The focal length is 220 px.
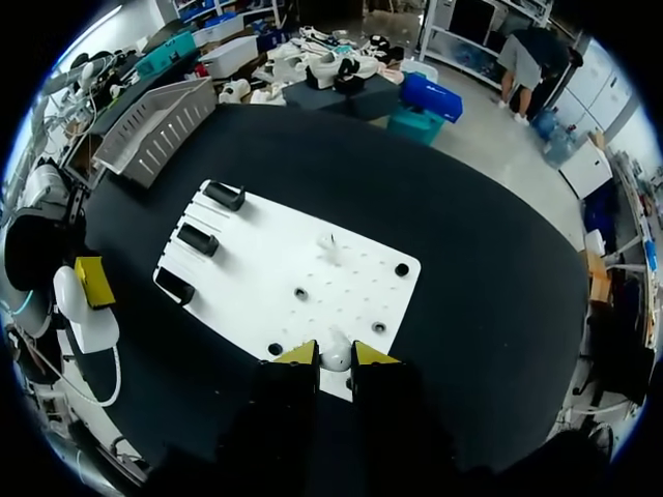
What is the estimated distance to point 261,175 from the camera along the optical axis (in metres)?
0.260

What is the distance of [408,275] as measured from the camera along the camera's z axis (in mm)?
213

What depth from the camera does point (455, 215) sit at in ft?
0.782

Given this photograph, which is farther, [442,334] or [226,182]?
[226,182]

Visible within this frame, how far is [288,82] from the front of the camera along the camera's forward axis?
62.1 centimetres

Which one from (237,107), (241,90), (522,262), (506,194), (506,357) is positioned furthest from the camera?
(241,90)

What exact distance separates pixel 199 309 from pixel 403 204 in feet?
0.870

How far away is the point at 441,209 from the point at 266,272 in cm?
21.6

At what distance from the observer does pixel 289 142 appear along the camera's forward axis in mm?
276

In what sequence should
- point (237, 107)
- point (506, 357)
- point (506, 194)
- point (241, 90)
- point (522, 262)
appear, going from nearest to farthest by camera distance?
point (506, 357)
point (522, 262)
point (506, 194)
point (237, 107)
point (241, 90)

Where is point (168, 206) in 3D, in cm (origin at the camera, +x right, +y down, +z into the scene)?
(-25.7, -8.2, 25.6)

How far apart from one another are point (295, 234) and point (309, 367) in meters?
0.161

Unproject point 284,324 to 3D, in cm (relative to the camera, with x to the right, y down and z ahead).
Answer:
(-5.0, 6.3, 20.3)

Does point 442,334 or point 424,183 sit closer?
point 442,334

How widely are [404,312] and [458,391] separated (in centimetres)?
11.9

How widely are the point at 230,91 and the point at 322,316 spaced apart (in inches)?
35.55

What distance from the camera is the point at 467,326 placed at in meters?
0.203

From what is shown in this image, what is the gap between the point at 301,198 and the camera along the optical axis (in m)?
0.248

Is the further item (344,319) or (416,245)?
(416,245)

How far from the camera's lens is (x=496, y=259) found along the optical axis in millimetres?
222

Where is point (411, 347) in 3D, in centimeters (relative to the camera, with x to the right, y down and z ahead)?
(7.7, 8.9, 20.0)

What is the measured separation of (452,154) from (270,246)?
1.460 meters

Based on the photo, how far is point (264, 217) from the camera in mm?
234
